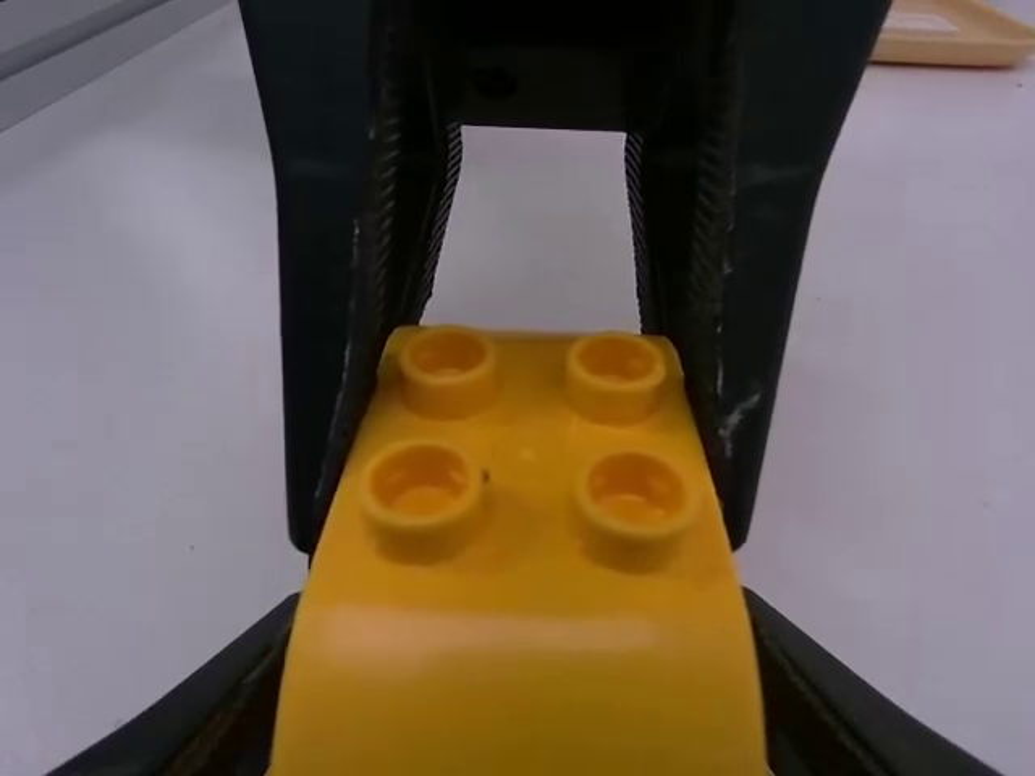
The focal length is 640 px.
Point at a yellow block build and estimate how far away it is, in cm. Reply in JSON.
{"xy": [523, 607], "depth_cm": 4.7}
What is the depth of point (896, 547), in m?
0.12
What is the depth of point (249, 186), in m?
0.23
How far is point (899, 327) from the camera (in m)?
0.18
